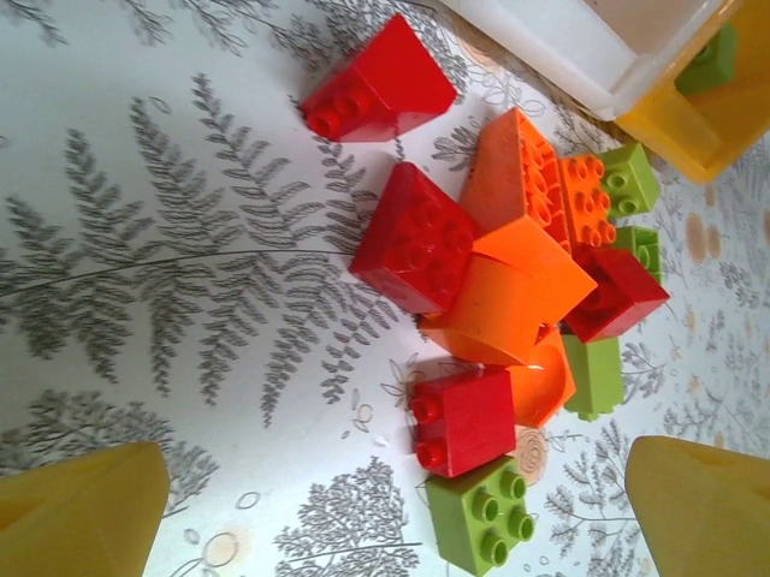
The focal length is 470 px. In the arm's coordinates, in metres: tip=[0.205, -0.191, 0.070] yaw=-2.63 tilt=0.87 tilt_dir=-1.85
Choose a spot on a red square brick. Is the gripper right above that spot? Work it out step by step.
Red square brick: pixel (463, 421)
Going straight down, the gripper lands at: (270, 424)
Offset right in the picture ≈ 0.066 m
Offset up in the picture ≈ -0.005 m
Picture right, in the arm's axes = (cos(yaw), sin(yaw)) = (cos(-2.63), sin(-2.63)) = (-0.872, -0.490)
Picture up, in the arm's axes = (-sin(yaw), cos(yaw)) = (0.490, -0.872)
Move = offset right × picture right + offset up × picture up = 0.066 × (-0.872, -0.490) + (-0.005) × (0.490, -0.872) = (-0.060, -0.028) m
New position = tip + move = (0.205, -0.191) + (-0.060, -0.028) = (0.145, -0.219) m
Distance to move = √((-0.060)² + (-0.028)²) = 0.066 m
Lined up (within 0.02 m)? 0.066 ≥ 0.02, so no
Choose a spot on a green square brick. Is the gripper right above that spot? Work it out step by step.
Green square brick: pixel (487, 517)
Going straight down, the gripper lands at: (270, 424)
Offset right in the picture ≈ 0.072 m
Offset up in the picture ≈ -0.038 m
Picture right, in the arm's axes = (cos(yaw), sin(yaw)) = (cos(-2.63), sin(-2.63)) = (-0.872, -0.490)
Picture up, in the arm's axes = (-sin(yaw), cos(yaw)) = (0.490, -0.872)
Move = offset right × picture right + offset up × picture up = 0.072 × (-0.872, -0.490) + (-0.038) × (0.490, -0.872) = (-0.081, -0.002) m
New position = tip + move = (0.205, -0.191) + (-0.081, -0.002) = (0.124, -0.193) m
Distance to move = √((-0.081)² + (-0.002)²) = 0.081 m
Lined up (within 0.02 m)? 0.081 ≥ 0.02, so no
